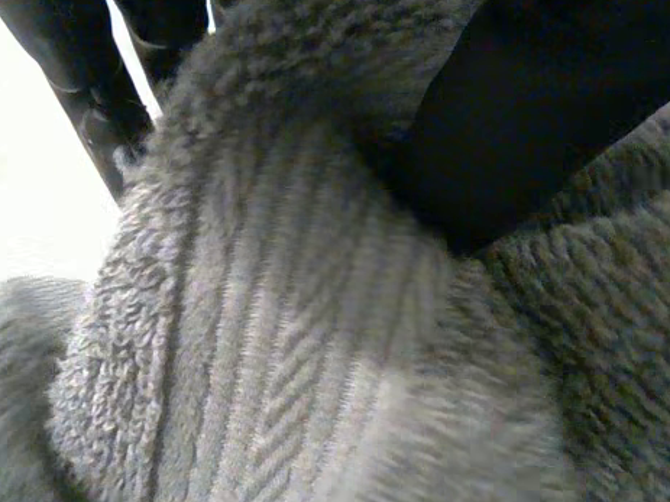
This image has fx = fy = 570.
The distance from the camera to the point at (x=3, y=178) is 54 cm.
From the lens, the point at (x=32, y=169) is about 56 cm away.
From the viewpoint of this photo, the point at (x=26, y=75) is 55 cm away.
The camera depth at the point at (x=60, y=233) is 58 cm.
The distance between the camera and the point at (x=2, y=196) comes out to 54 cm.
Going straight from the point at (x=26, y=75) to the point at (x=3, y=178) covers 10 cm.
